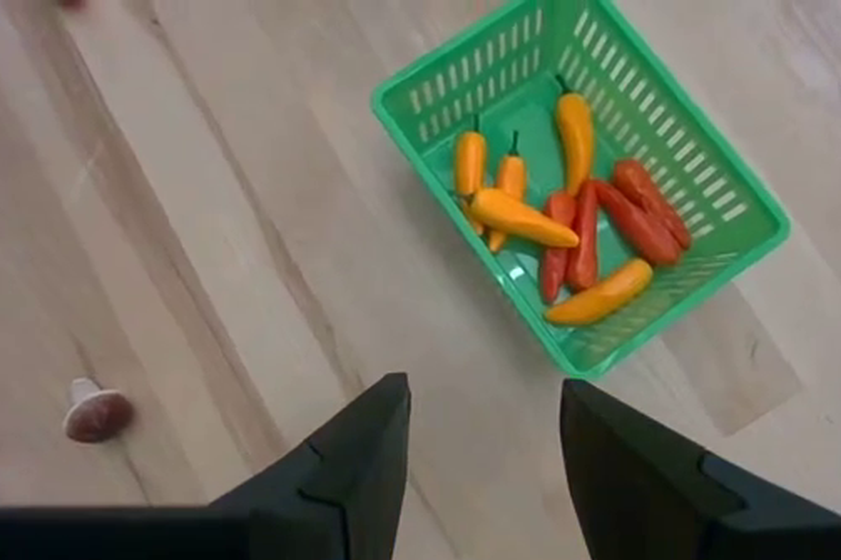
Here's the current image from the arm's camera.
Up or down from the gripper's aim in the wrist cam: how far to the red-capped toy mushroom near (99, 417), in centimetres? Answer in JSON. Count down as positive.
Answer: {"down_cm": 8.1}
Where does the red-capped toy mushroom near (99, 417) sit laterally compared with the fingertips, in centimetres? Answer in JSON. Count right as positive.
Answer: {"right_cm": -16.9}
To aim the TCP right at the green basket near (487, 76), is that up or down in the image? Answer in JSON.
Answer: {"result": "up"}
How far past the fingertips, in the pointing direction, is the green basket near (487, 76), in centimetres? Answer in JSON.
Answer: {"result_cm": 18.8}
